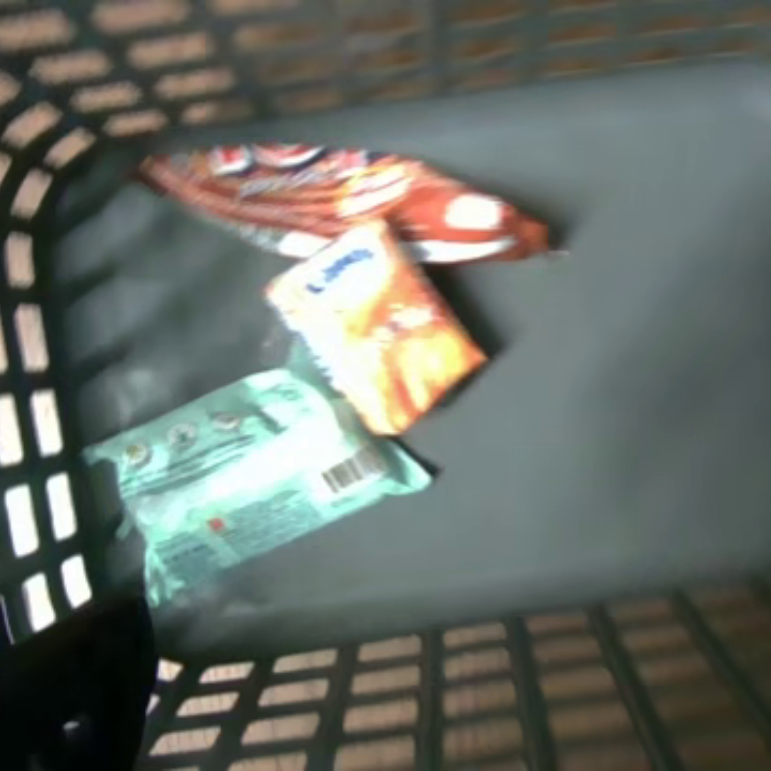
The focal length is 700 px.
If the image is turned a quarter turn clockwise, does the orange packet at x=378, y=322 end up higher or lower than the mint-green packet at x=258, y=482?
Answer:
Lower.
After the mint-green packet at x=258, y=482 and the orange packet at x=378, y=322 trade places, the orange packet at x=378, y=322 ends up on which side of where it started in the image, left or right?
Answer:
Left.
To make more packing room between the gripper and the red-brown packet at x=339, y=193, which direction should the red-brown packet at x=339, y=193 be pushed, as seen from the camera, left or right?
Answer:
Left.
